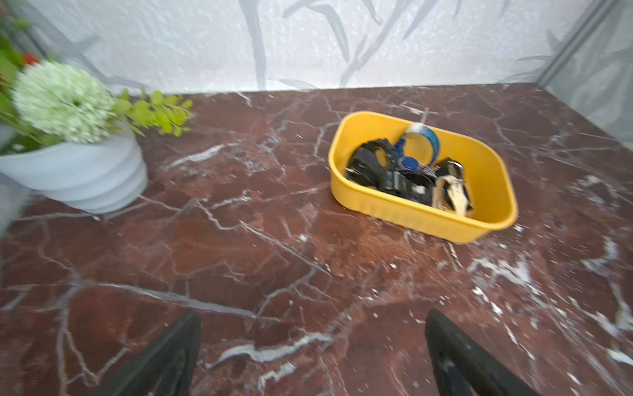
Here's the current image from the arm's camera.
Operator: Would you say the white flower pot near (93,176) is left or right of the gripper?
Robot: left
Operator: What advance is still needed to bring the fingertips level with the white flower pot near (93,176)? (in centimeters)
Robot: 17.1 centimeters
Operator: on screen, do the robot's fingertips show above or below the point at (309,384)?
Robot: above
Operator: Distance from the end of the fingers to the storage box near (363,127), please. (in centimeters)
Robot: 34.3 centimeters
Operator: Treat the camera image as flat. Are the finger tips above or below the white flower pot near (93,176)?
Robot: below
